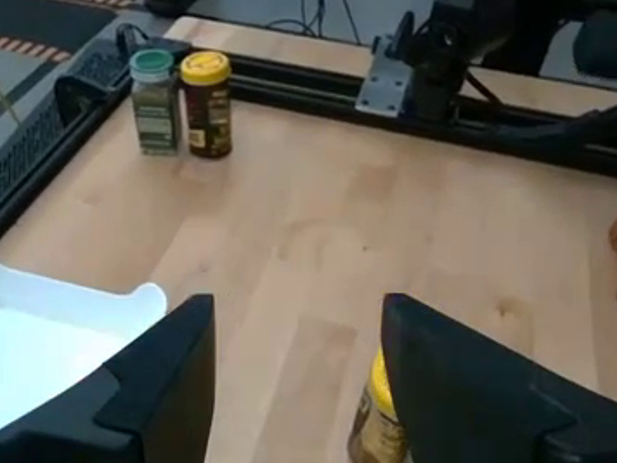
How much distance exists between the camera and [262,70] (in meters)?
0.726

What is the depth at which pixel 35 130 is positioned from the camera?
3.545 ft

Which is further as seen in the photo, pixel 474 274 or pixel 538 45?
pixel 538 45

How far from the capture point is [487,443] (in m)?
0.072

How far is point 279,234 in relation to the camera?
1.797ft

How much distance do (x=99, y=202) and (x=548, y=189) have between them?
46.9 cm

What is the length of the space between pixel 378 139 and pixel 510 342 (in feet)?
0.916

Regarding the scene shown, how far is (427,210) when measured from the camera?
587 mm

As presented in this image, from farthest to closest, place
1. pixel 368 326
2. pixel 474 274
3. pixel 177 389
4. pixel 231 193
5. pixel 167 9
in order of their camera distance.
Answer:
pixel 167 9 → pixel 231 193 → pixel 474 274 → pixel 368 326 → pixel 177 389

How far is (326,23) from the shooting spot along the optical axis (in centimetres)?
252.3

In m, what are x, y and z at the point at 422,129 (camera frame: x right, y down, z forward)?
(0.128, -0.117, 0.663)

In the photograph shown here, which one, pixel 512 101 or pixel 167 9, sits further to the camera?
pixel 167 9

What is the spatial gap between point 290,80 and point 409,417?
0.665m

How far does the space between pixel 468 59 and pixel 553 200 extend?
0.169 metres

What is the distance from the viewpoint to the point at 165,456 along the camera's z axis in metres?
0.066

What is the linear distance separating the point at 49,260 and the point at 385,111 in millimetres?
405

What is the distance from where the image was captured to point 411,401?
93mm

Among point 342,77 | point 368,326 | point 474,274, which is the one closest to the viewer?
point 368,326

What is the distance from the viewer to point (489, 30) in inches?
22.52

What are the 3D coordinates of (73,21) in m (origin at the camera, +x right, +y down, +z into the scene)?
(-1.104, -0.987, 2.519)

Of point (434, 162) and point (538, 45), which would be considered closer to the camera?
point (434, 162)

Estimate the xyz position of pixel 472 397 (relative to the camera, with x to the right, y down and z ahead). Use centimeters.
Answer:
(2.1, 2.1, 7.5)

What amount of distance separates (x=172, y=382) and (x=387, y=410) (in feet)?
0.910
